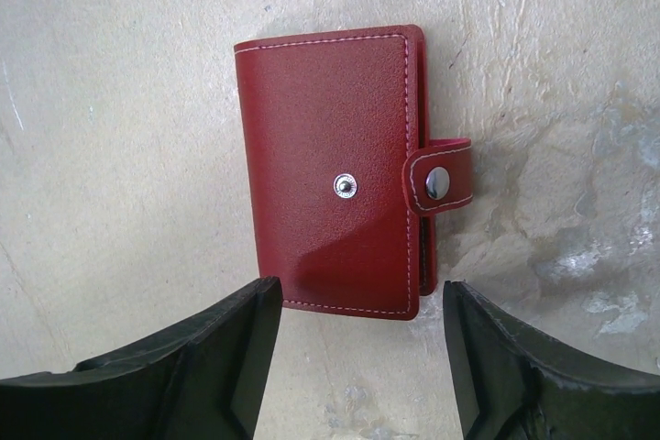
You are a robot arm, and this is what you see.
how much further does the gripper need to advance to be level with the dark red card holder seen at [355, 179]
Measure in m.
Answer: Close to 0.025 meters.
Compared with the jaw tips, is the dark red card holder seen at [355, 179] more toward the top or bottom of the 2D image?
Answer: The dark red card holder seen at [355, 179] is closer to the top edge than the jaw tips.
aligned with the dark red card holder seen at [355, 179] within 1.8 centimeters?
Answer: No.
